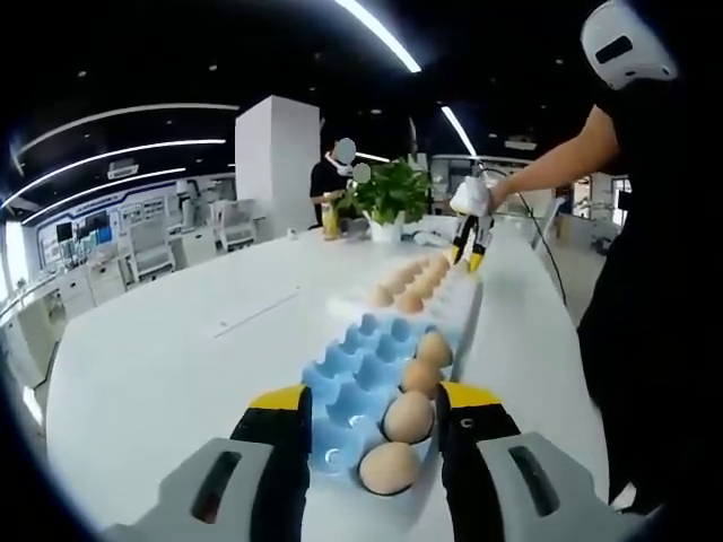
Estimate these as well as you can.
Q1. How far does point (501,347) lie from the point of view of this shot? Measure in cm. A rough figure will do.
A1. About 30cm from the camera.

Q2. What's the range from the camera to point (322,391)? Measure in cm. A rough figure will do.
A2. It's roughly 22cm from the lens.

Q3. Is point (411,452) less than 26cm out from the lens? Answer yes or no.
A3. yes

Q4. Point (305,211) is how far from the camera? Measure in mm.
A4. Depth: 3188mm.

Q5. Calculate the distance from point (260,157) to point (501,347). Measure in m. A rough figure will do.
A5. That's roughly 3.35m.

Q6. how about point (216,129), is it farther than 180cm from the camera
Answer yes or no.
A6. yes

